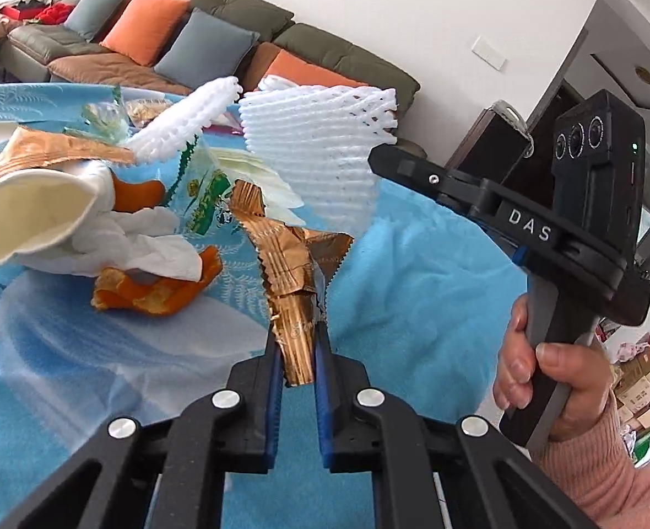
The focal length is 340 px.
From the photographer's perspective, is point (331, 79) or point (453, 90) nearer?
point (331, 79)

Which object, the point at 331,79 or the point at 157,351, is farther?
the point at 331,79

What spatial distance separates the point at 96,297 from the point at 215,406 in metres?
0.090

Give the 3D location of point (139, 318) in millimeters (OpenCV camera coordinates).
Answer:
(-87, 26, 142)

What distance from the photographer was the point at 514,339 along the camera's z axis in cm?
14.0

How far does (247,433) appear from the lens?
2.77 inches

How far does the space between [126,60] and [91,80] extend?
41.2cm

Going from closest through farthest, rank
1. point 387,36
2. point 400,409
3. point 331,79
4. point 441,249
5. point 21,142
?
point 400,409
point 21,142
point 441,249
point 331,79
point 387,36

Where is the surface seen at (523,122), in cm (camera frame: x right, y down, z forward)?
(96.9, -65.6, 131.6)

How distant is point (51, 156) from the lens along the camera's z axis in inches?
4.33

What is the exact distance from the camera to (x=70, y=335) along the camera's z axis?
4.48 inches

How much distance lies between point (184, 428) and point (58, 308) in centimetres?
10.5

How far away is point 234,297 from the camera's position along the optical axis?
18.6cm

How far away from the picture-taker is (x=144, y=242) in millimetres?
141

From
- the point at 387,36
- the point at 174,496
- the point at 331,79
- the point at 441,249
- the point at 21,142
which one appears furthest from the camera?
the point at 387,36

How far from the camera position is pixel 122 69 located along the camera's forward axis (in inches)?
45.67

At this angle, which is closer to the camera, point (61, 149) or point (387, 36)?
point (61, 149)

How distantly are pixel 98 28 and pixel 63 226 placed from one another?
2.165 meters

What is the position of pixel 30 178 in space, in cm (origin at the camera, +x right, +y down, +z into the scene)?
(-10.7, -3.0, 8.5)

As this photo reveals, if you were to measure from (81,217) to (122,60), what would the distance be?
5.768ft

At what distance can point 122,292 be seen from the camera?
0.128 metres

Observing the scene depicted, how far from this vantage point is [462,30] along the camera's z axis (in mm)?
1299

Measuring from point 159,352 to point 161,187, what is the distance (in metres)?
0.112
